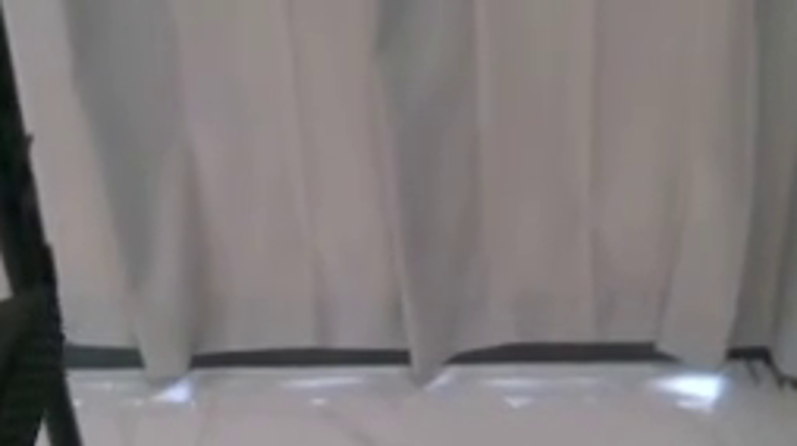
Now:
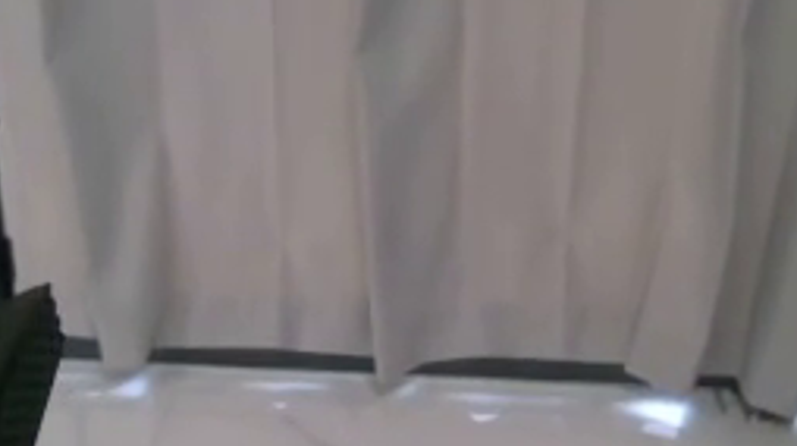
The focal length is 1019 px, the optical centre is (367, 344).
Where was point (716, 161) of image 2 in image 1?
[734, 135]
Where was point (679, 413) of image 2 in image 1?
[712, 386]
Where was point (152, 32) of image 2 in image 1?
[175, 47]
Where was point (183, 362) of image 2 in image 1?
[224, 365]
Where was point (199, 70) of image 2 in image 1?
[222, 80]
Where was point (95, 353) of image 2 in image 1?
[137, 361]
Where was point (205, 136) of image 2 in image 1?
[232, 144]
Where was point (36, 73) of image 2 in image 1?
[66, 93]
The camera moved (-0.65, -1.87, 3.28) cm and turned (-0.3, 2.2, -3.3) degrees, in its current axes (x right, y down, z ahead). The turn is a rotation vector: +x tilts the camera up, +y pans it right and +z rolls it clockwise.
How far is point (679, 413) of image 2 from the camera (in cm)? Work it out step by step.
Same point in image 1: (712, 386)
Lens distortion: small
With the camera's turn undone = (712, 386) rotated by (0.3, -2.2, 3.3) degrees = (666, 399)
Parallax in y = 399 - 413 = -14 px
Pixels from centre = 399 - 344 = 55 px
Depth = (focal length * move down - pixels from centre * move ahead) / parallax = (1019 * (-1.87) - 55 * 3.28) / (-14) = (-1905.53 - 180.4) / (-14) = -2085.93 / (-14) = 149.0 cm
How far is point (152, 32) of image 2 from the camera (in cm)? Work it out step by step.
Same point in image 1: (175, 47)
Lens distortion: small
With the camera's turn undone = (175, 47) rotated by (0.3, -2.2, 3.3) degrees = (152, 27)
Parallax in y = 27 - 32 = -5 px, too small to triangulate
Depth ~ 133.6 cm
